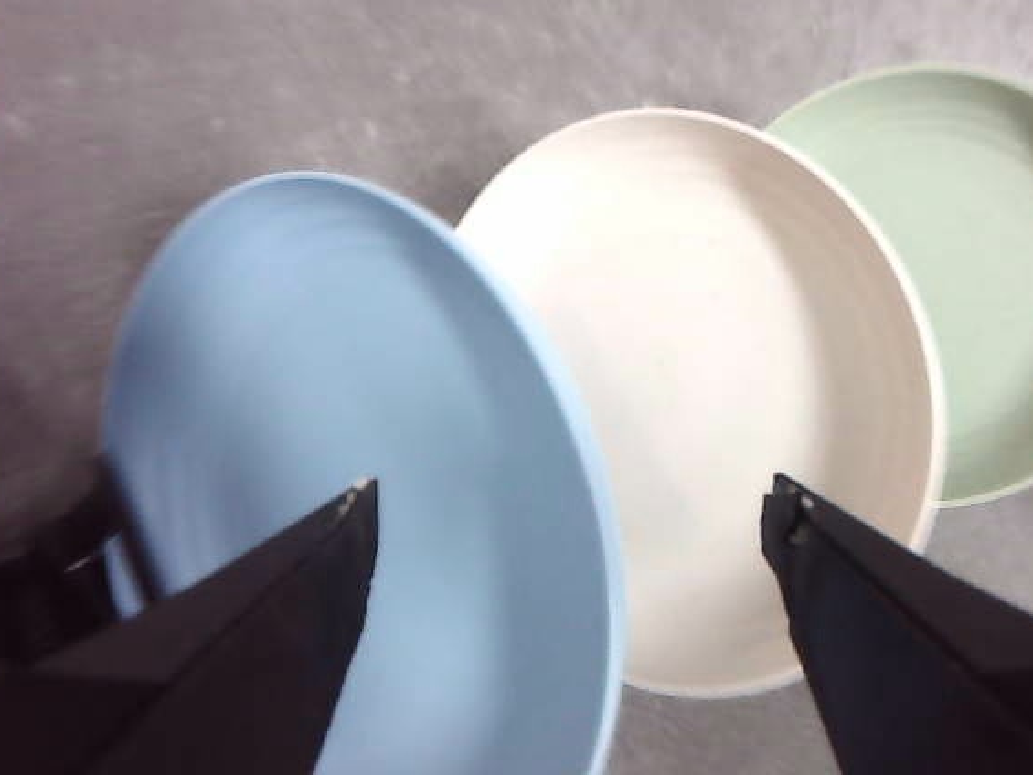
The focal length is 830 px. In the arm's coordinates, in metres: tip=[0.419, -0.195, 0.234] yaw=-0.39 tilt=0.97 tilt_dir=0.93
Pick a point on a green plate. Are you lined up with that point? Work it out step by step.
Green plate: pixel (1002, 200)
Spot straight below the gripper: (414, 670)
Error right in the picture ≈ 0.240 m
Error up in the picture ≈ 0.209 m
Picture right, in the arm's axes = (cos(yaw), sin(yaw)) = (cos(-0.39), sin(-0.39)) = (0.925, -0.380)
Picture up, in the arm's axes = (-sin(yaw), cos(yaw)) = (0.380, 0.925)
Move = error right · picture right + error up · picture up = 0.240 · (0.925, -0.380) + 0.209 · (0.380, 0.925) = (0.301, 0.102) m
New position = tip + move = (0.419, -0.195) + (0.301, 0.102) = (0.720, -0.093) m
Length of the move = √(0.301² + 0.102²) = 0.318 m
Lined up (within 0.02 m)? 0.318 ≥ 0.02, so no
